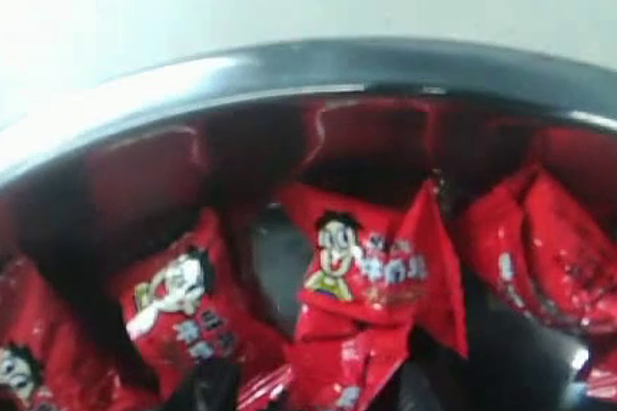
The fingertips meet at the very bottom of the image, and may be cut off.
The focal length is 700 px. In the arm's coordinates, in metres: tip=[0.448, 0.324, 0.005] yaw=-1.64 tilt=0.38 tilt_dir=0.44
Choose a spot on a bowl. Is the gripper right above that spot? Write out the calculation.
Bowl: pixel (298, 68)
Where the gripper would land: (319, 405)
Offset right in the picture ≈ -0.001 m
Offset up in the picture ≈ 0.053 m
Picture right, in the arm's axes = (cos(yaw), sin(yaw)) = (cos(-1.64), sin(-1.64)) = (-0.069, -0.998)
Picture up, in the arm's axes = (-sin(yaw), cos(yaw)) = (0.998, -0.069)
Move = offset right * picture right + offset up * picture up = -0.001 * (-0.069, -0.998) + 0.053 * (0.998, -0.069) = (0.053, -0.003) m
Target = tip + move = (0.448, 0.324) + (0.053, -0.003) = (0.501, 0.321) m
Distance to move = sqrt(0.053^2 + (-0.003)^2) = 0.053 m
Lined up (within 0.02 m)? 0.053 >= 0.02, so no
